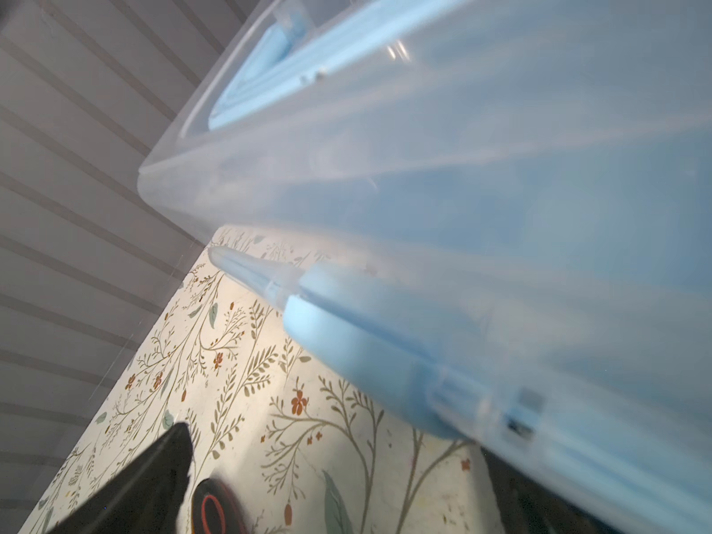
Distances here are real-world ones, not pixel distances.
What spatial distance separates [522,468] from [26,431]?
564mm

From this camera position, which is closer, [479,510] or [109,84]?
[479,510]

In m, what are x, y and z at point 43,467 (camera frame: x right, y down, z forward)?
(-0.422, 0.253, 0.379)

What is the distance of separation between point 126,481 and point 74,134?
1.404 feet

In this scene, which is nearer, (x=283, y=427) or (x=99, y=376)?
(x=283, y=427)

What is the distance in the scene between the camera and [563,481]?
2.62 inches

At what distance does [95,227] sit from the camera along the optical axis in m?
0.362

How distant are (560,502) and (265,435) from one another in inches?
6.45

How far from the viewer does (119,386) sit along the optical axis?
35.8 cm

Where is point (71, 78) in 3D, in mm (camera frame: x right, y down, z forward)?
(-322, -199, 320)

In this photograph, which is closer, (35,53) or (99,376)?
(35,53)

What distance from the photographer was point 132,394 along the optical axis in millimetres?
326

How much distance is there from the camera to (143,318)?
421 mm

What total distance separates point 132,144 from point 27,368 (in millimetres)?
291

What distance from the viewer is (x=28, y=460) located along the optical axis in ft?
1.204

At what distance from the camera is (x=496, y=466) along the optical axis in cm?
9.2

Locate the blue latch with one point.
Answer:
(373, 370)

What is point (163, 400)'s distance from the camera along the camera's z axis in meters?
0.280
